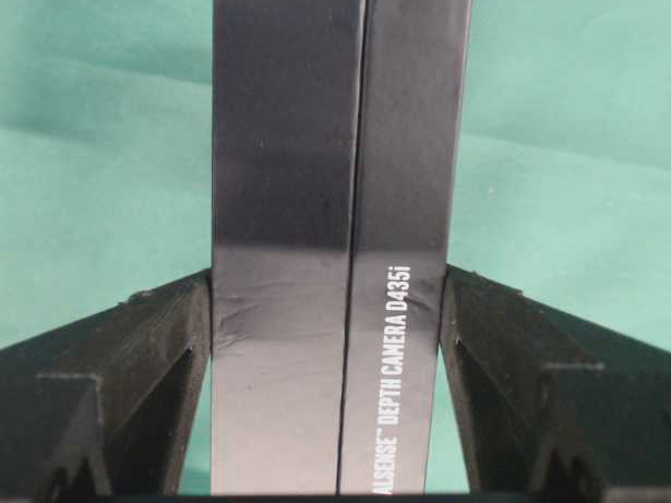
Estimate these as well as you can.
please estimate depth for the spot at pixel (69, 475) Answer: It's 8.2 cm away.
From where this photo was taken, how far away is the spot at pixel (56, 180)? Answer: The depth is 30.8 cm.
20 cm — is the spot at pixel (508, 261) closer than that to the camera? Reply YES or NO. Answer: NO
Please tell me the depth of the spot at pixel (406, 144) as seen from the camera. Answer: The spot at pixel (406, 144) sits about 14.2 cm away.
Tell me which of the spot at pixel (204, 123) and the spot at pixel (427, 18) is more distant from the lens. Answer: the spot at pixel (204, 123)
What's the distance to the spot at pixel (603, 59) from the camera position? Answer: Looks like 28.4 cm.
